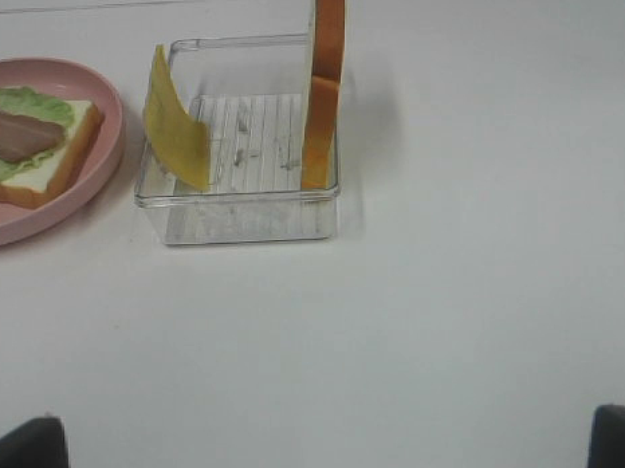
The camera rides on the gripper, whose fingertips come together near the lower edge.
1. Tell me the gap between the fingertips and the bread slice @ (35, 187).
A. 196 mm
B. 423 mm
B
